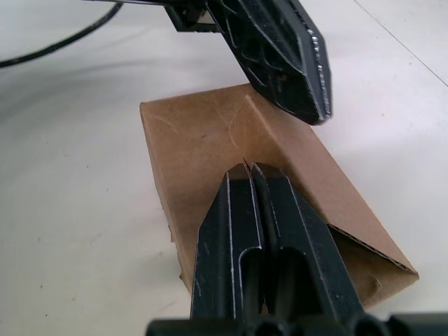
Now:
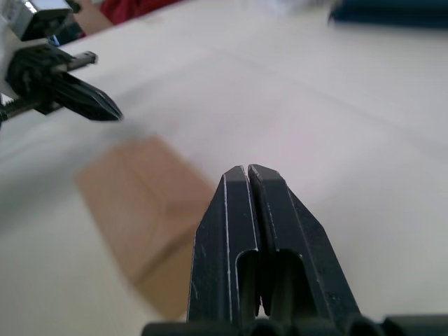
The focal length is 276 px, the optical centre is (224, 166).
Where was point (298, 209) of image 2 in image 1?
on the gripper
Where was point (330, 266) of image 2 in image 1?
on the gripper
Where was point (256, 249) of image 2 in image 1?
on the gripper
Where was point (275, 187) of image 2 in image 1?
on the gripper
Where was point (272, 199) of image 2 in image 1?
on the gripper
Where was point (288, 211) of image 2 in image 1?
on the gripper
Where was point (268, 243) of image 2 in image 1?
on the gripper
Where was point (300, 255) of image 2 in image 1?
on the gripper
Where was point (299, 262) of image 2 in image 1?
on the gripper
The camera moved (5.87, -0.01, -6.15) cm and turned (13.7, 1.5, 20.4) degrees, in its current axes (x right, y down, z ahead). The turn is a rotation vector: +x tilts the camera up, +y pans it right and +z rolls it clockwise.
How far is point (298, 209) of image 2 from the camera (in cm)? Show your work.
Same point in image 1: it moves with the camera, so can't triangulate
Estimated depth ~ 7.0 cm
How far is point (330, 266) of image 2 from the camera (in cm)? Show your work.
Same point in image 1: it moves with the camera, so can't triangulate
Estimated depth ~ 5.9 cm
